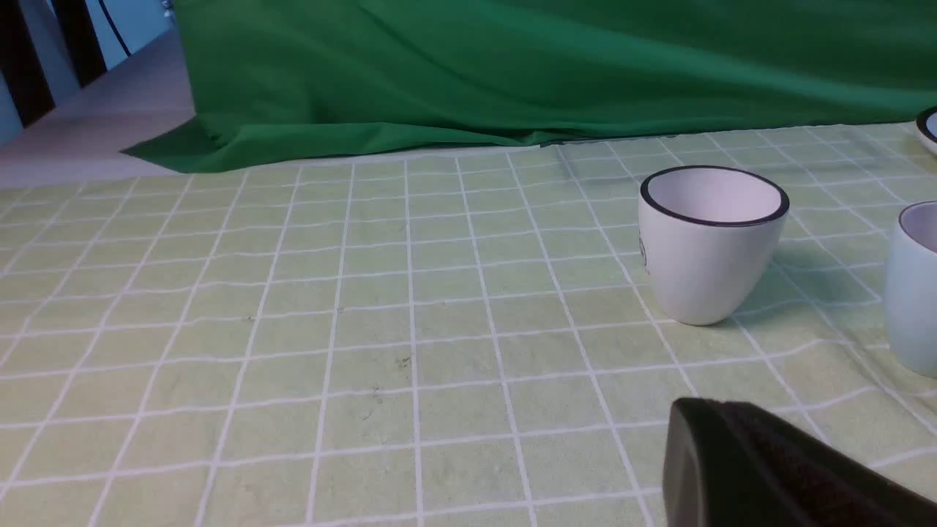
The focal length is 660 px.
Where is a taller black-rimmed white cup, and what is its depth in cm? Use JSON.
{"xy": [710, 242], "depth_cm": 33.5}
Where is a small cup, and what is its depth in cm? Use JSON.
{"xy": [916, 286], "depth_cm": 31.6}
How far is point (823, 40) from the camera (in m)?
0.611
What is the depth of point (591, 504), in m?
0.282
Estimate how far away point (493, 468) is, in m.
0.300
